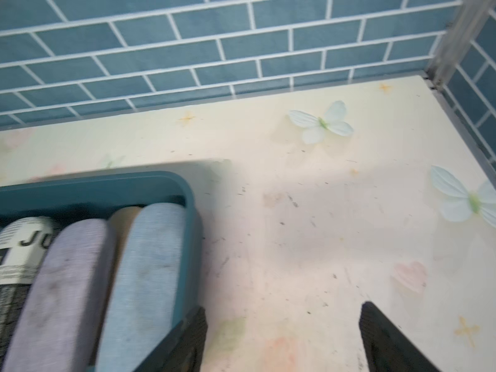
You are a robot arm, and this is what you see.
Q: Check: the adjoining lilac fabric case at [52, 344] lies to the left of the end effector?
A: yes
Q: In the image seen by the wrist camera, must the arm shift upward or downward to aim at the adjoining lilac fabric case at [52, 344]?
A: down
Q: Tool tip moves 0.015 metres along its heading. Still short of the adjoining lilac fabric case at [52, 344] afterwards?
A: yes
